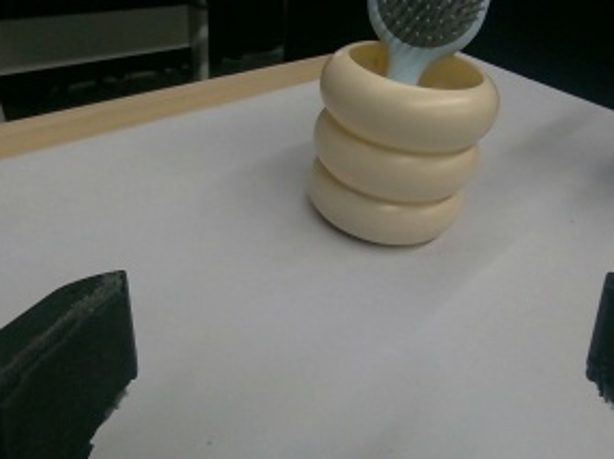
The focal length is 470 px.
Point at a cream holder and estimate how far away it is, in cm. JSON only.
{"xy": [400, 131], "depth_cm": 24.0}
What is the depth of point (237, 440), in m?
0.189
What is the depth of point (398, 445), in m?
0.197
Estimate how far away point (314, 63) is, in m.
0.597
